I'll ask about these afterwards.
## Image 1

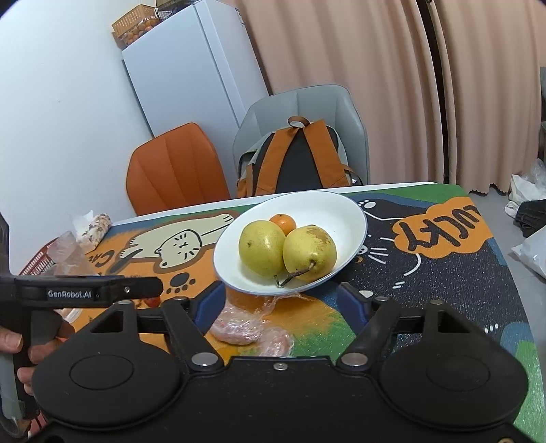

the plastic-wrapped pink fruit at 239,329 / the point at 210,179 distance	37 inches
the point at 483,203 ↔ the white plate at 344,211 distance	62 inches
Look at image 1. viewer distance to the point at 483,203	50 inches
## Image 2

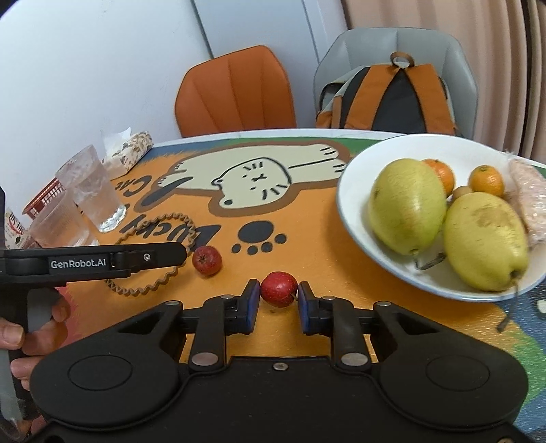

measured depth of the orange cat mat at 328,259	8 inches
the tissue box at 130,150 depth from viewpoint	20 inches
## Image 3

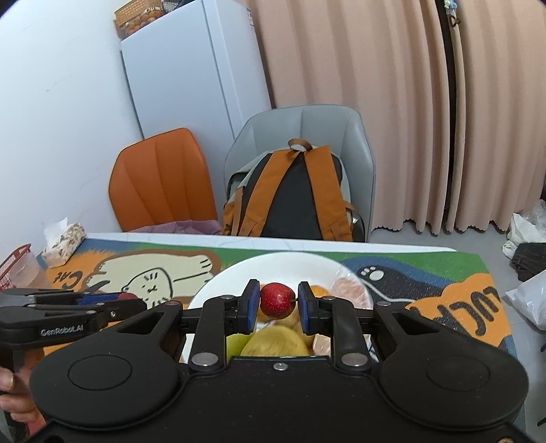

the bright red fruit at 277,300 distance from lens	5 inches
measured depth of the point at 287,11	39 inches
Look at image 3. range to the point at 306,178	25 inches
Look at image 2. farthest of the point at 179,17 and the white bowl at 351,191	the point at 179,17
